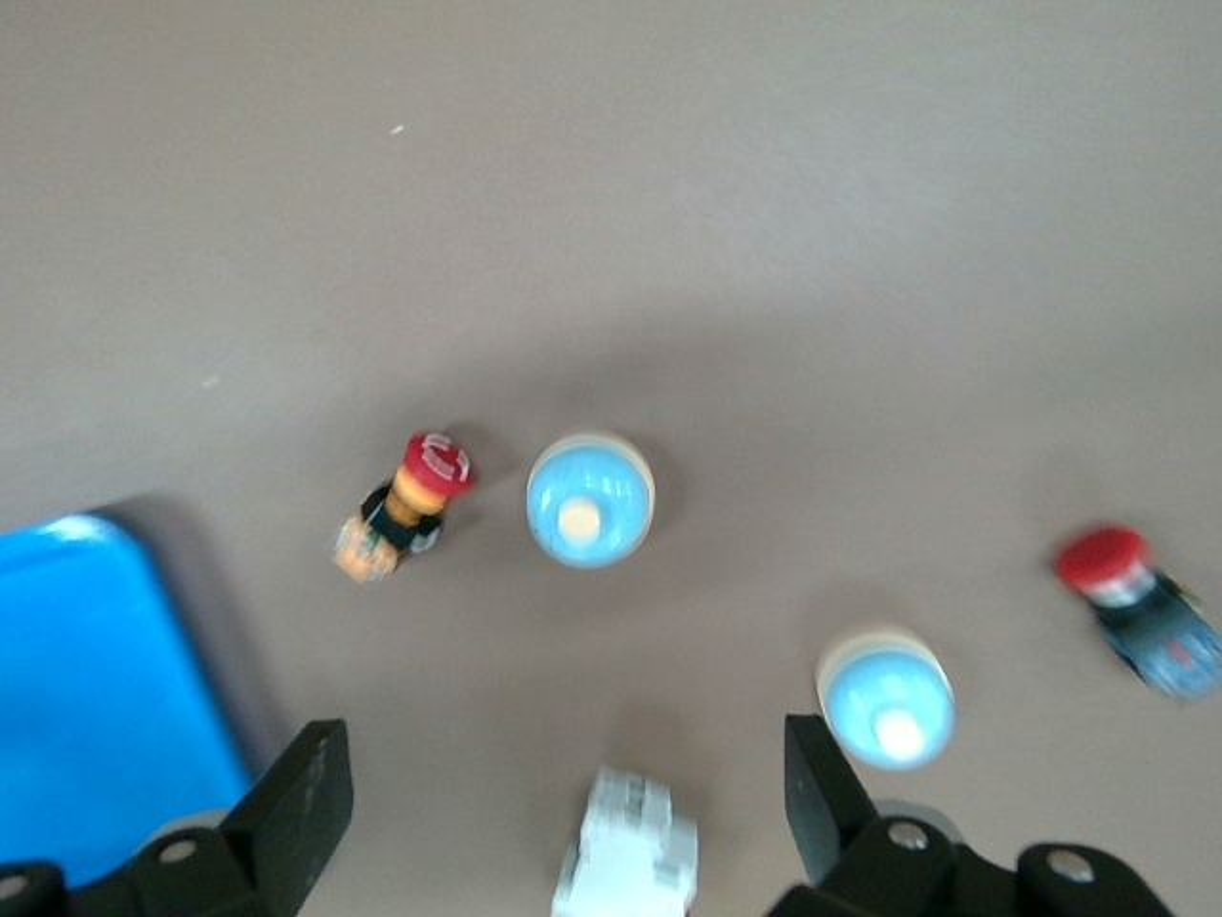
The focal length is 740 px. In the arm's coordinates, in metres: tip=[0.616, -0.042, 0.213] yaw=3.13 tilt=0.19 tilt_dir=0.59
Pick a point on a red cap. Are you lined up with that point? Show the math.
Red cap: pixel (400, 505)
Spot straight below the gripper: (654, 491)
Gap right in the image ≈ -0.126 m
Gap up in the image ≈ -0.007 m
Image right, in the arm's axes = (cos(yaw), sin(yaw)) = (cos(3.13), sin(3.13)) = (-1.000, 0.012)
Image up, in the arm's axes = (-sin(yaw), cos(yaw)) = (-0.012, -1.000)
Move = gap right * image right + gap up * image up = -0.126 * (-1.000, 0.012) + (-0.007) * (-0.012, -1.000) = (0.126, 0.005) m
Goal = tip + move = (0.616, -0.042) + (0.126, 0.005) = (0.742, -0.037) m
Length of the move = sqrt(0.126^2 + 0.005^2) = 0.126 m
Lined up (within 0.02 m)? 0.126 >= 0.02, so no
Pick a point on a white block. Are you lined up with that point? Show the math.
White block: pixel (629, 845)
Spot straight below the gripper: (654, 491)
Gap right in the image ≈ -0.013 m
Gap up in the image ≈ -0.190 m
Image right, in the arm's axes = (cos(yaw), sin(yaw)) = (cos(3.13), sin(3.13)) = (-1.000, 0.012)
Image up, in the arm's axes = (-sin(yaw), cos(yaw)) = (-0.012, -1.000)
Move = gap right * image right + gap up * image up = -0.013 * (-1.000, 0.012) + (-0.190) * (-0.012, -1.000) = (0.015, 0.190) m
Goal = tip + move = (0.616, -0.042) + (0.015, 0.190) = (0.631, 0.148) m
Length of the move = sqrt(0.015^2 + 0.190^2) = 0.191 m
Lined up (within 0.02 m)? 0.191 >= 0.02, so no
